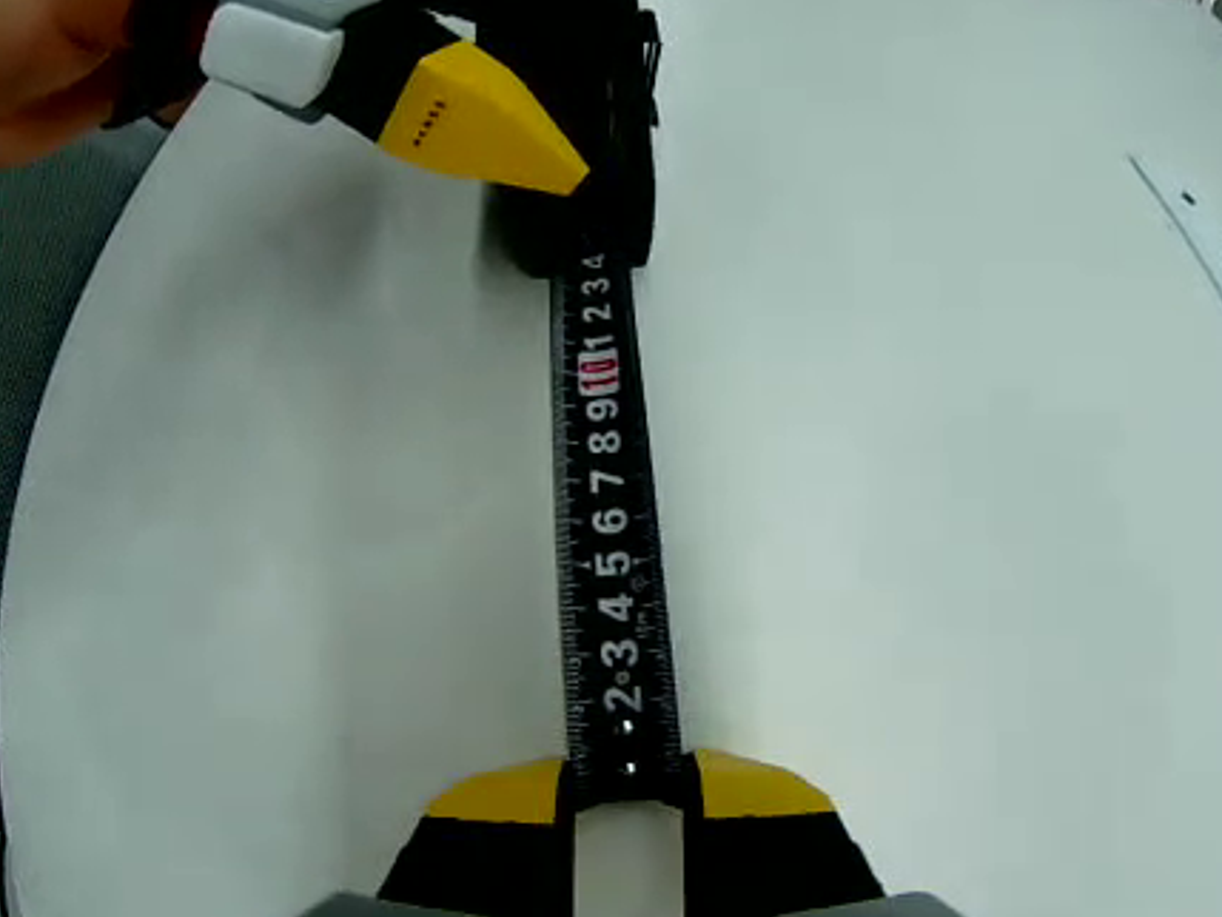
Q1. depth from camera for the tape measure at (608, 539)
1) 45 mm 2) 76 mm 3) 128 mm
A1. 3

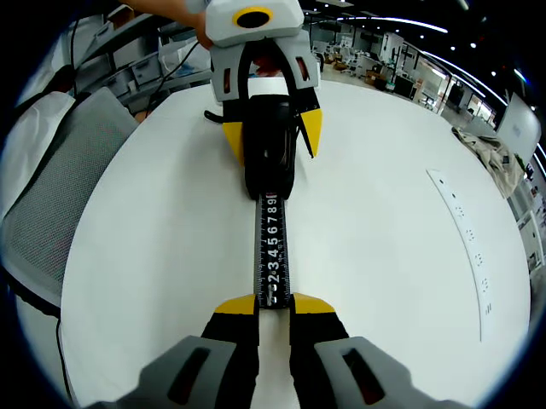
Q2. depth from camera for the tape measure at (271, 289)
1) 117 mm 2) 193 mm
A2. 1

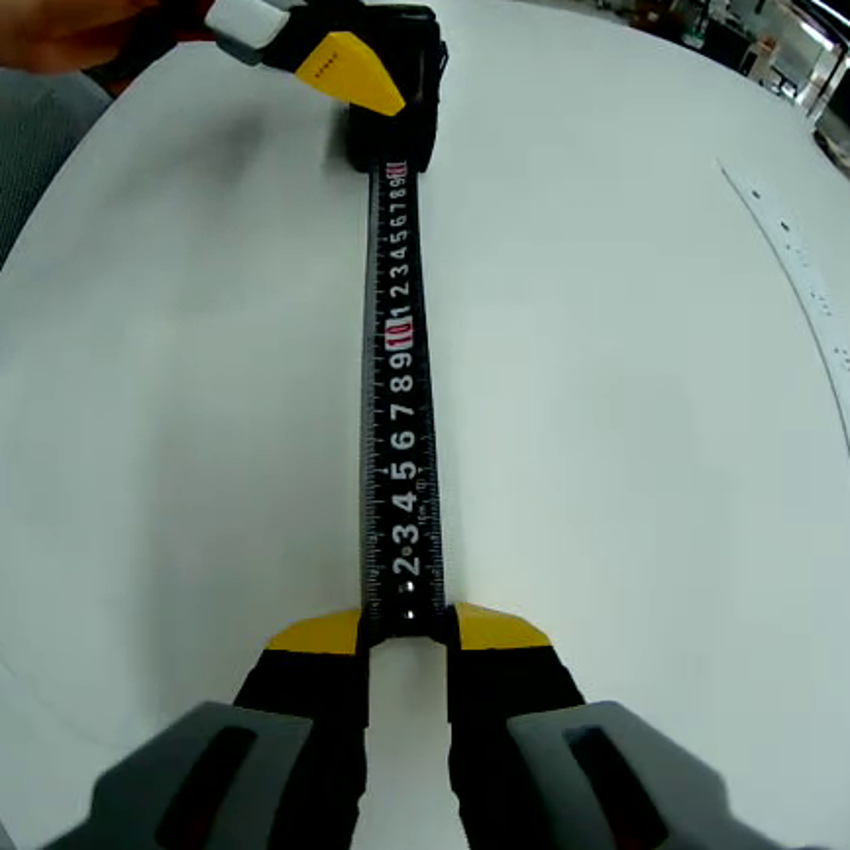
Q3. depth from camera for the tape measure at (401, 540)
1) 116 mm 2) 64 mm
A3. 1

